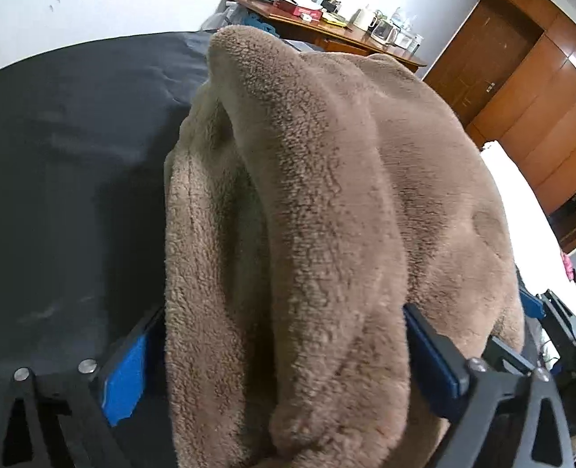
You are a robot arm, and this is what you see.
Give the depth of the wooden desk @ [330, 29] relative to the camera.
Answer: Around 49.1in.
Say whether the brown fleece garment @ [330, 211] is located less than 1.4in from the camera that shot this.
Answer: No.
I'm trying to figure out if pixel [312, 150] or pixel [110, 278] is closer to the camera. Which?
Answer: Pixel [312, 150].
